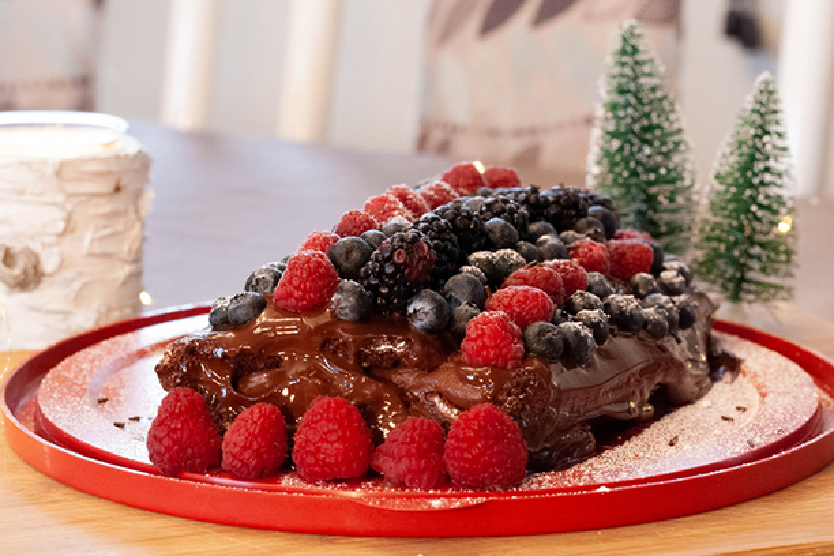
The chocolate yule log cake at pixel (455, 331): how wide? 90 millimetres
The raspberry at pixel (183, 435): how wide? 19 millimetres
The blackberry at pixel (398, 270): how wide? 17 millimetres
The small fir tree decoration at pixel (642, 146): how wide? 44 millimetres
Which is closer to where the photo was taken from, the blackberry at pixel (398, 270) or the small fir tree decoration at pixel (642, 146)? the blackberry
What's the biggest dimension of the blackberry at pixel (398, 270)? 25 millimetres
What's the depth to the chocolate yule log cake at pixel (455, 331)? 434 millimetres
